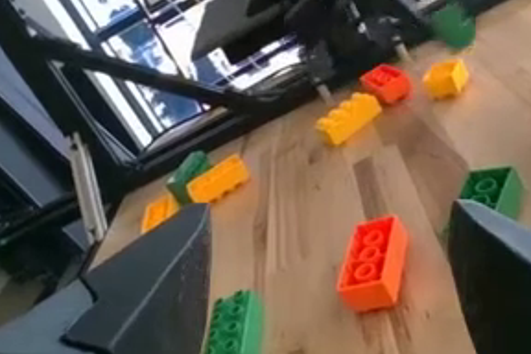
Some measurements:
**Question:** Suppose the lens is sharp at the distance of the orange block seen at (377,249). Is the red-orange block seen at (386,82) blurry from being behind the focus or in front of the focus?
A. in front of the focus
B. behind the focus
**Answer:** B

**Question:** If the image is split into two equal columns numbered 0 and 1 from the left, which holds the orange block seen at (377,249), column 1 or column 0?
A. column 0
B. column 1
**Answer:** B

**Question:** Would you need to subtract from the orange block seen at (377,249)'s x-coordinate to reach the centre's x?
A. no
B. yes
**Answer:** B

